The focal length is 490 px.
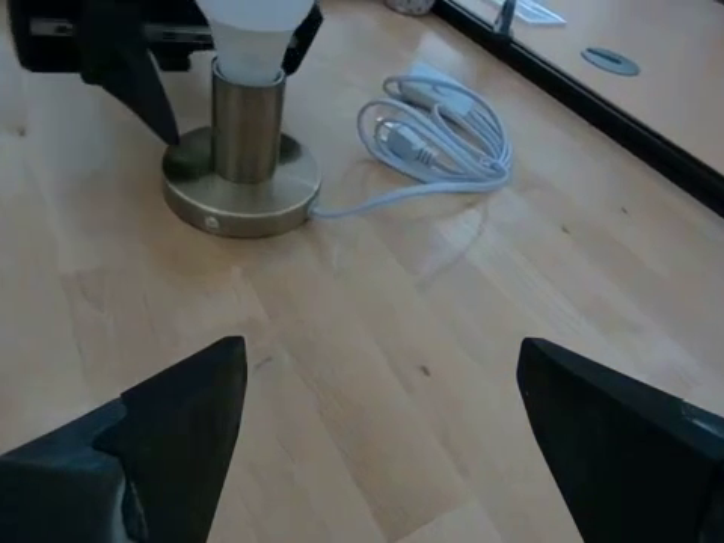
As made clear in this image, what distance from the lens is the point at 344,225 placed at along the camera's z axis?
1.007 feet

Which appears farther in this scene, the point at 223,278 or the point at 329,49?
the point at 329,49

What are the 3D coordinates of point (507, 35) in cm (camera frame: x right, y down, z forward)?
(16.6, -27.1, 56.8)

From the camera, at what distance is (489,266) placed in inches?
12.21

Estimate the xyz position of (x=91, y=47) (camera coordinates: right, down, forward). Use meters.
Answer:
(-0.148, -0.122, 0.257)

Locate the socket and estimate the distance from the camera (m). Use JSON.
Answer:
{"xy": [245, 159], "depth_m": 0.273}

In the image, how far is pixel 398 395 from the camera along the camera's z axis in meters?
0.23

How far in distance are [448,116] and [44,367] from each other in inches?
13.72

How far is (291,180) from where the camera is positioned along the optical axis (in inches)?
11.84

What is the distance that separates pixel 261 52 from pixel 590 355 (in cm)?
23.5

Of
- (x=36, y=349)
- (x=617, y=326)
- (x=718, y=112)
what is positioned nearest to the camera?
(x=36, y=349)

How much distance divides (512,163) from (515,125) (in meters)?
0.07

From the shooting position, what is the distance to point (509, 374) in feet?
0.84

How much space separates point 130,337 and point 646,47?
0.81m

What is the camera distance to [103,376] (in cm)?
20.4

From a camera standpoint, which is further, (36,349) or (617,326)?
(617,326)

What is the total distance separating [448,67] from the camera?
51.7cm

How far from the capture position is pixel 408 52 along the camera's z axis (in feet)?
1.72
